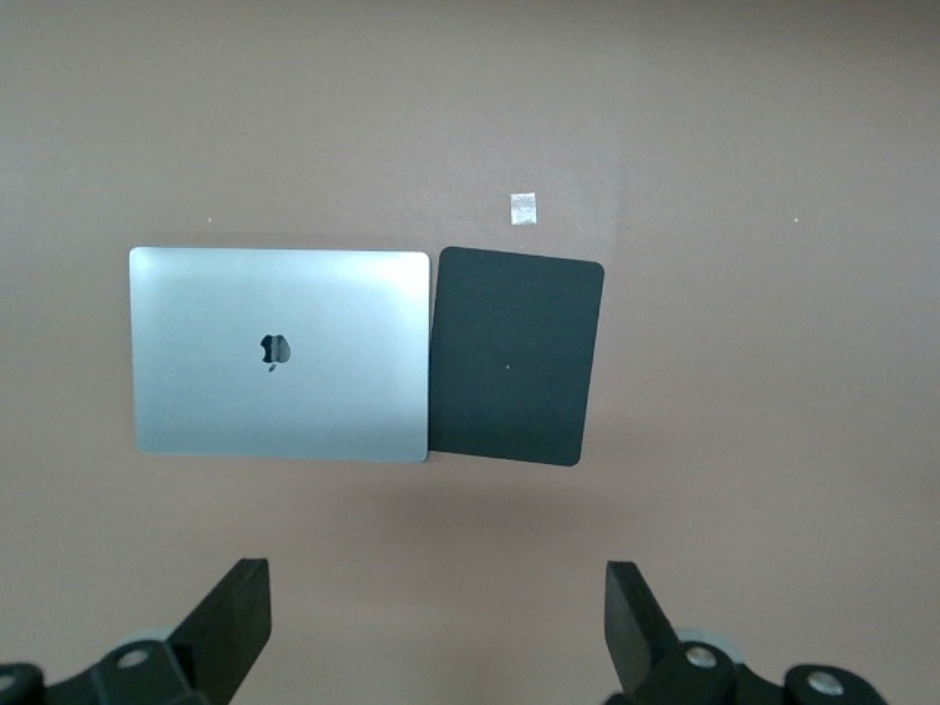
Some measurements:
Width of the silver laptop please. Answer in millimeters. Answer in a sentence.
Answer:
I'd put it at 209 millimeters.
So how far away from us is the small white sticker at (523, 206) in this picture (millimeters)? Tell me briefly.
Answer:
Estimated at 552 millimeters.
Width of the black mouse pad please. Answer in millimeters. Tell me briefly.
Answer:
Around 161 millimeters, I'd say.
